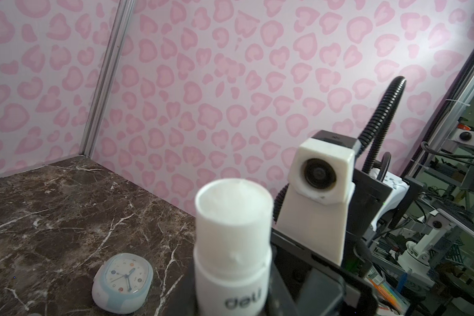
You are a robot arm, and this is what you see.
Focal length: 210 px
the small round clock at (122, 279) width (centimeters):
10
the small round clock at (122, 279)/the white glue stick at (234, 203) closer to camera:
white glue stick
